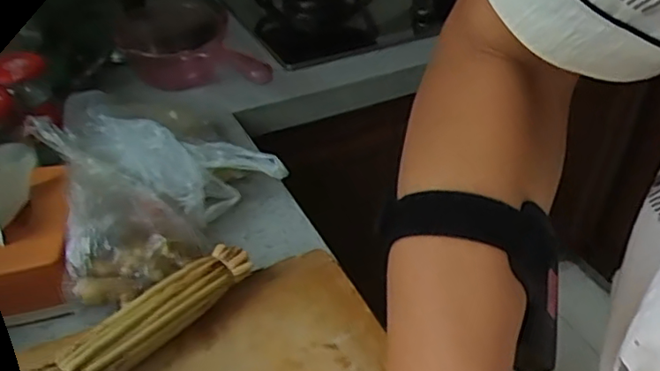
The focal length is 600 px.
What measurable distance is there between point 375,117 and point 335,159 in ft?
0.319

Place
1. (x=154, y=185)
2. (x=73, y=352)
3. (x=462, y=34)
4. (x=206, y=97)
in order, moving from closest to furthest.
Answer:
(x=462, y=34), (x=73, y=352), (x=154, y=185), (x=206, y=97)

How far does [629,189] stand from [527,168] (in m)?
0.338

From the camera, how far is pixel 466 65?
26.0 centimetres

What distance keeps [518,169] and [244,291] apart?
14.45 inches

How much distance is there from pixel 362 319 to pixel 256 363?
0.330 feet

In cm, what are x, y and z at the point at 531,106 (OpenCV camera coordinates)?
(8.8, -3.5, 26.4)

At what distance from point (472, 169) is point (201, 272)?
0.343 meters

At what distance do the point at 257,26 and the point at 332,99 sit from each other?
0.981 ft

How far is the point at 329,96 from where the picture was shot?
94.3 cm

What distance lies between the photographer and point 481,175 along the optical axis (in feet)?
0.829

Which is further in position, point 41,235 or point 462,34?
point 41,235

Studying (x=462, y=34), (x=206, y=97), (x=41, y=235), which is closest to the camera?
(x=462, y=34)

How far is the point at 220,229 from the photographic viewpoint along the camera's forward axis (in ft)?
2.199

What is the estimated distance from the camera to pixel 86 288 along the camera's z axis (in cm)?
54.6

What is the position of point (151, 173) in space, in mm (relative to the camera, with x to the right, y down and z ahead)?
(-190, -13, 639)

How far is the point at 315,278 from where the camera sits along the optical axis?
0.586m

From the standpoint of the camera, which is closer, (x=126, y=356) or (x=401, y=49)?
(x=126, y=356)

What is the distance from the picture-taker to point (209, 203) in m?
0.696

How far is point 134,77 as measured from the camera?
95.4cm

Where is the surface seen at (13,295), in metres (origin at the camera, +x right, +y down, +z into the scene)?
(-0.288, 0.100, 0.549)

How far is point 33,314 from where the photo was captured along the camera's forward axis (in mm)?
568

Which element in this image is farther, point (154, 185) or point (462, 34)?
point (154, 185)
